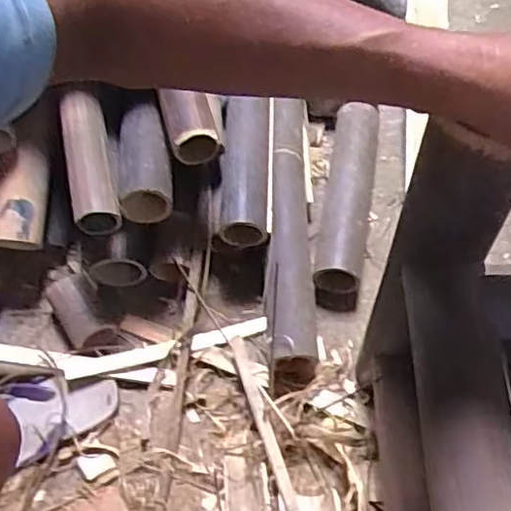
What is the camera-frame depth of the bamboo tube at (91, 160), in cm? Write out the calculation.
Opposite edges: (74, 87), (100, 235)
Real size across the view ≈ 17.9 cm
Apparent size = √((100 − 74)² + (235 − 87)²) = 150 px
Focal length ≈ 620 px
Distance from the camera = focal length × real size / apparent size = 620 × 17.9 / 150 = 74.0 cm
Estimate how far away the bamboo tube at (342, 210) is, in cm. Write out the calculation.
Opposite edges: (360, 103), (334, 292)
Real size across the view ≈ 27.6 cm
Apparent size = √((360 − 334)² + (292 − 103)²) = 191 px
Distance from the camera = focal length × real size / apparent size = 620 × 27.6 / 191 = 89.6 cm
